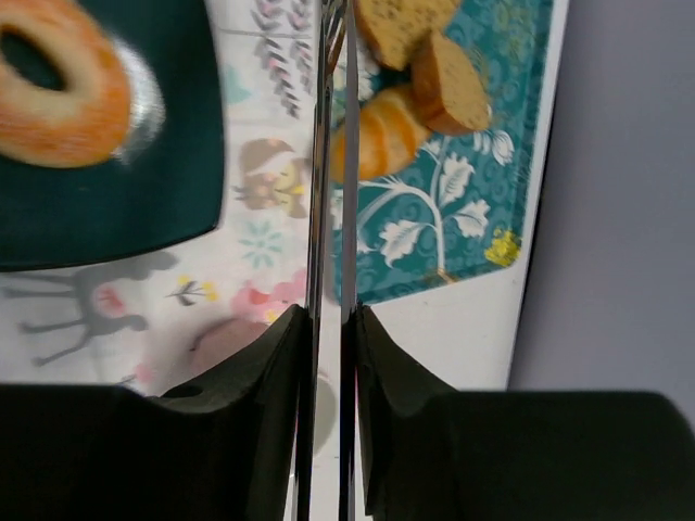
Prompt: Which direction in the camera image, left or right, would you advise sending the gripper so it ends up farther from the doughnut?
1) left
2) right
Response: 2)

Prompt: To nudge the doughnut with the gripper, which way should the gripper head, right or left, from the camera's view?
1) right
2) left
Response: 2)

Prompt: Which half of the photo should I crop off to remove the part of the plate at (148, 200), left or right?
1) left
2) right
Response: 1)

